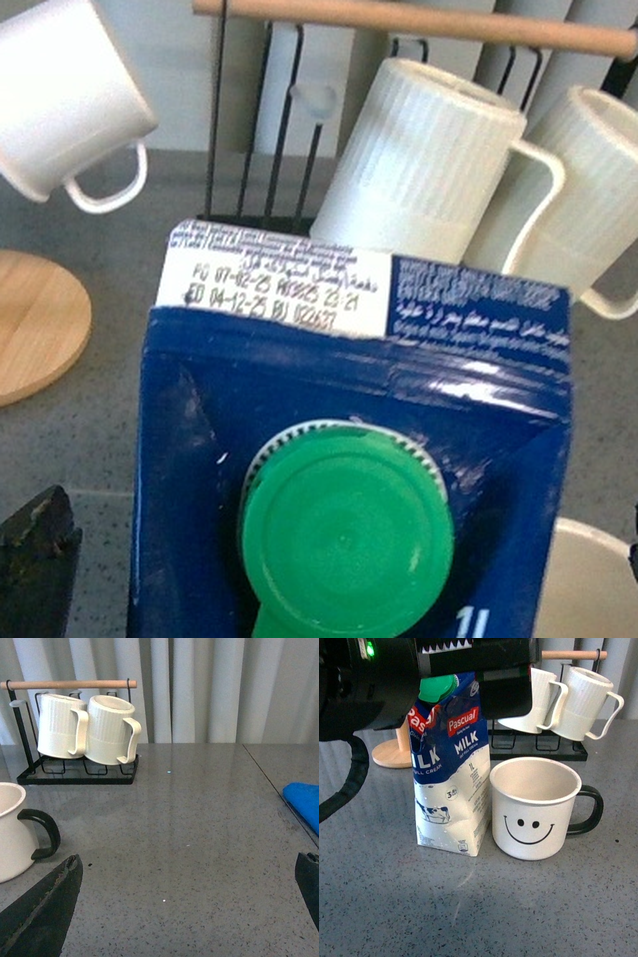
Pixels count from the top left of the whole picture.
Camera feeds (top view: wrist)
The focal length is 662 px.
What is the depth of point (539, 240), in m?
0.327
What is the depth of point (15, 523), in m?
0.086
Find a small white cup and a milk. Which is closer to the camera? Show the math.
Small white cup: at (53, 89), depth ≈ 26.6 cm
Milk: at (351, 529), depth ≈ 8.8 cm
Comparison: 8.8 < 26.6
Closer: milk
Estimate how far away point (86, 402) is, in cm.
34.0
